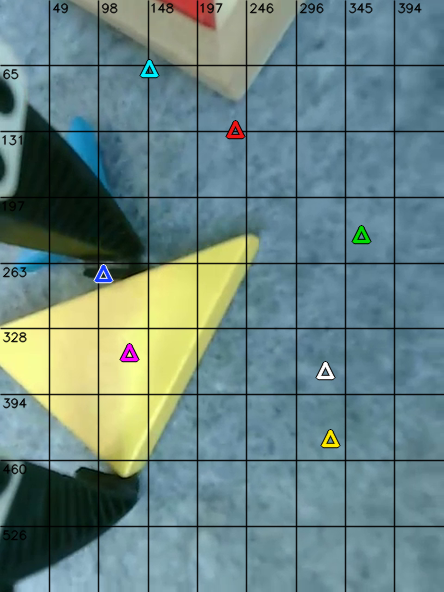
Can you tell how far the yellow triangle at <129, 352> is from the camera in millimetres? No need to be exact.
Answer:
The depth of the yellow triangle at <129, 352> is 105 millimetres.
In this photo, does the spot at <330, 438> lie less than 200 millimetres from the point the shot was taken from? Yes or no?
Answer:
Yes.
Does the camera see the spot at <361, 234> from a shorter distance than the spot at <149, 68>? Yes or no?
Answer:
Yes.
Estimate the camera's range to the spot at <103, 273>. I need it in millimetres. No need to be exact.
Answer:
Along the camera's viewing axis, the spot at <103, 273> is 111 millimetres out.
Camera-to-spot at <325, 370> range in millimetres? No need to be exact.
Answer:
The spot at <325, 370> has a depth from the camera of 93 millimetres.
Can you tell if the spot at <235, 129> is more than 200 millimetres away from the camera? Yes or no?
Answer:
No.
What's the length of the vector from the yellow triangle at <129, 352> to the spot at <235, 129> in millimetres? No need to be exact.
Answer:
As the crow flies, the yellow triangle at <129, 352> to the spot at <235, 129> is 62 millimetres.
